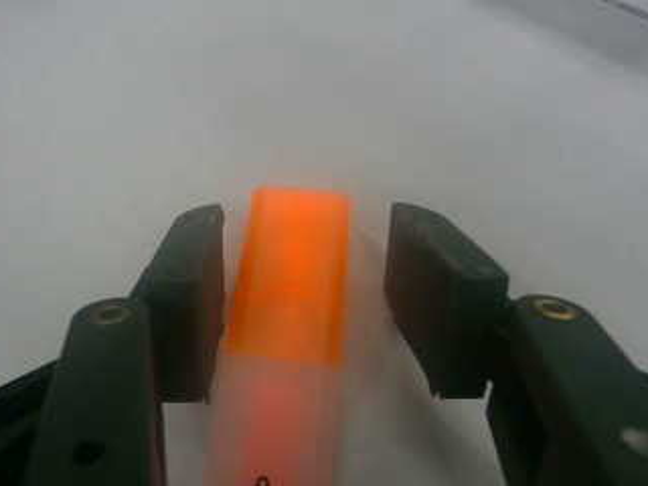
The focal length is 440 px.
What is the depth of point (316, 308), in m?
0.086
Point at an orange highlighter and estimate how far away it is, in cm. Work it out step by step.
Pixel: (274, 434)
Edges: (228, 335), (341, 344)
Size in the image = sqrt((341 - 228)^2 + (344 - 335)^2) = 113 px
Physical size: about 2.2 cm
Distance from the camera = focal length * physical size / size in the image = 440 * 2.2 / 113 = 8.6 cm
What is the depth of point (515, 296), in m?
0.105
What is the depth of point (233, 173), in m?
0.125
